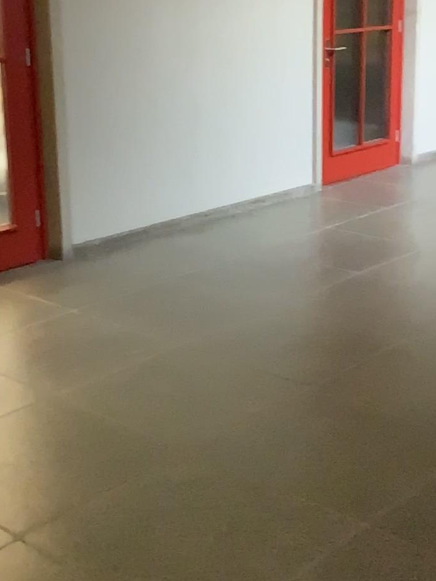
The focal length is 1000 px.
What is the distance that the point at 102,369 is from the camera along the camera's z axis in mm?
4006

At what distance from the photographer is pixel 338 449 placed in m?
3.33

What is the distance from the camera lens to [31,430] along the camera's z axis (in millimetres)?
3479

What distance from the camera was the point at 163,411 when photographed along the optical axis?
362 cm

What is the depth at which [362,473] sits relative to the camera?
125 inches

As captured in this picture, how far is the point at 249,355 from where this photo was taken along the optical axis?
4.14 meters
